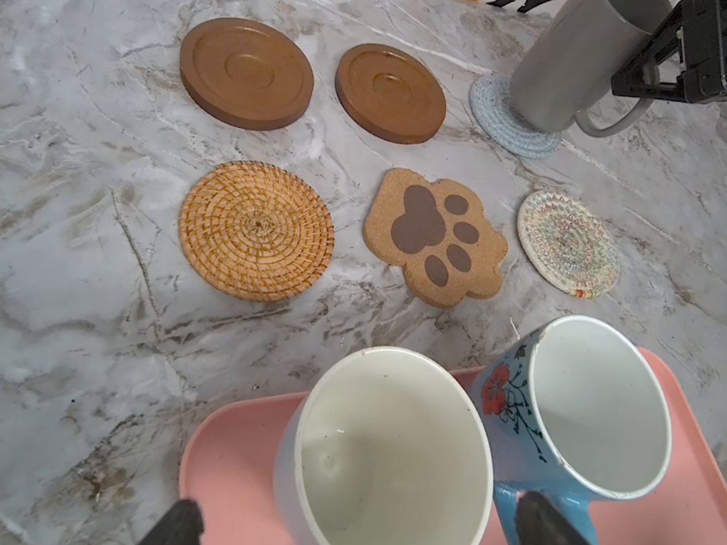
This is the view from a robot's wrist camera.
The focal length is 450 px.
Q: What does the rattan coaster at (256, 228) measure across, in cm?
A: around 10.5 centimeters
Q: Any idea how far the flowered light blue mug at (571, 400) is from the rattan coaster at (256, 228), in cm?
A: around 22.3 centimeters
Q: closer one? the rattan coaster at (256, 228) / the flowered light blue mug at (571, 400)
A: the flowered light blue mug
